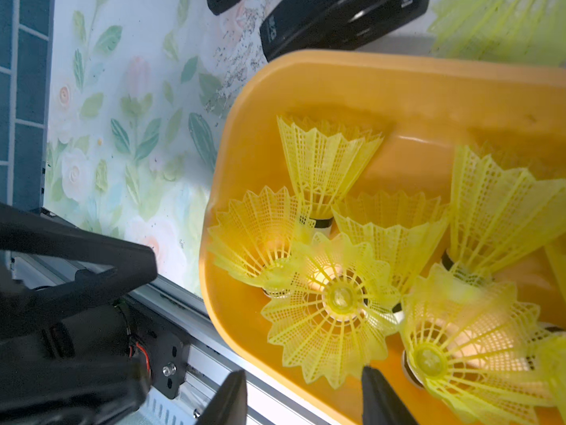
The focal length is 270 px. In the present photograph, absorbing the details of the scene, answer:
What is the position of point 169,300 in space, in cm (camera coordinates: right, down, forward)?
(-12.2, 8.9, 29.3)

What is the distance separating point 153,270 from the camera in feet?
0.443

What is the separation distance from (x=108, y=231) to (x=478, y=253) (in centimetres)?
38.0

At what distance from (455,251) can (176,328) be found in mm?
265

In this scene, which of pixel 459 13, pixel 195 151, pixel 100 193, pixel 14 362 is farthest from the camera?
pixel 100 193

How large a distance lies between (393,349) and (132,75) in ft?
1.163

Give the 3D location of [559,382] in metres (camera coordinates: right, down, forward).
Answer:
(0.119, 0.068, 0.107)

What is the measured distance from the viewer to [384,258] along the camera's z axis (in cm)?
14.4

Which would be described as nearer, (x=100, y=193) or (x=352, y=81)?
(x=352, y=81)

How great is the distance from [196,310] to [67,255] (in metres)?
0.179

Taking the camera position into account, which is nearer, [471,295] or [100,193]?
[471,295]

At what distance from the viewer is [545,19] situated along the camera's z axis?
14.3cm

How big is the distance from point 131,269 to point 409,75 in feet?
0.497

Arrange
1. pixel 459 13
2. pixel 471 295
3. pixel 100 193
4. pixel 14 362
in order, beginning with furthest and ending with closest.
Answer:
pixel 100 193 → pixel 459 13 → pixel 471 295 → pixel 14 362

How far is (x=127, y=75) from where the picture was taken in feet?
1.031

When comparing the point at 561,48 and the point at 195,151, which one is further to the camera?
the point at 195,151

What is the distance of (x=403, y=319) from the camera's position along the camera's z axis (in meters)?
0.159

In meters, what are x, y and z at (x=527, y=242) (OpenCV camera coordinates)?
(0.112, 0.013, 0.117)

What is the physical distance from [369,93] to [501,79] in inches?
2.32

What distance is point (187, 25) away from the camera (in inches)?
10.56

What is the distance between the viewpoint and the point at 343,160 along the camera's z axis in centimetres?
14.9

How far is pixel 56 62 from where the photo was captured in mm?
382

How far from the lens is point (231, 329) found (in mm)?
169
